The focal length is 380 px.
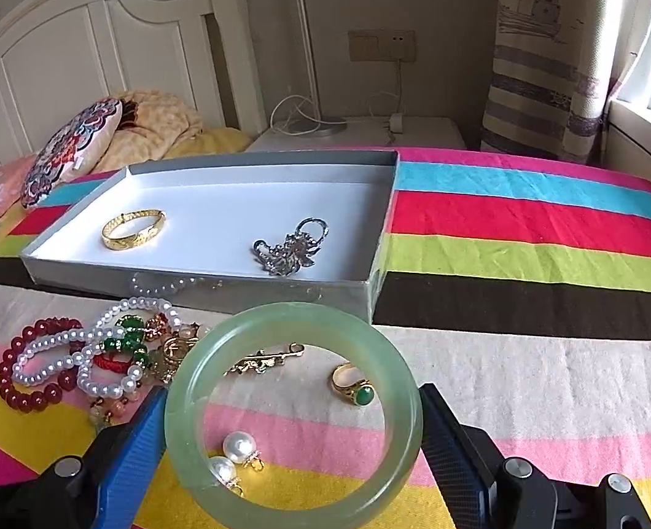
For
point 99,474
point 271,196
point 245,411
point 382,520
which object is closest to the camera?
point 99,474

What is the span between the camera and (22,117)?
1.11 meters

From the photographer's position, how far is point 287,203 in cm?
30.8

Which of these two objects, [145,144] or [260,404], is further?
[145,144]

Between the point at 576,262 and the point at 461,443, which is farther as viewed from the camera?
the point at 576,262

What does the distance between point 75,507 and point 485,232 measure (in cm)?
27.4

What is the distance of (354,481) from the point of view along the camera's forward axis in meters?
0.13

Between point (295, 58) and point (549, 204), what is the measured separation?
87.3 cm

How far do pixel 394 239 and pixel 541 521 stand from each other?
0.716 feet

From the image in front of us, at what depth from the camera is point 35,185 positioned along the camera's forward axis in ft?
2.41

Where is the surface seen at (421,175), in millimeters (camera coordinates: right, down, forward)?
(89, -83, 337)

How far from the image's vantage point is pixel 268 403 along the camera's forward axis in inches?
6.42

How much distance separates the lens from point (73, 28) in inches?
34.40

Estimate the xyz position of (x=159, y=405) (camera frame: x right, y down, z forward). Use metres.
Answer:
(-0.045, 0.038, 0.092)

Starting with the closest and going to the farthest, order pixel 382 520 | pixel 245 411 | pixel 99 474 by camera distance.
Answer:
pixel 99 474
pixel 382 520
pixel 245 411

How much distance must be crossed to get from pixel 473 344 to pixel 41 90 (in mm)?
1589

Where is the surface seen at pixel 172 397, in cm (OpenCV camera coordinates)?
(-4.2, 3.7, 9.5)

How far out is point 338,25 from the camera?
0.86 meters

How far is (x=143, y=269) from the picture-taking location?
0.679 feet

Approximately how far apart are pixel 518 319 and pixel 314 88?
886 mm

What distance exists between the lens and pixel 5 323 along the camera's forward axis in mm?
228

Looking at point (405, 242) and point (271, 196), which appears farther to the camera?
point (271, 196)

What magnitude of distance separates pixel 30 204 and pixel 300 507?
994 millimetres
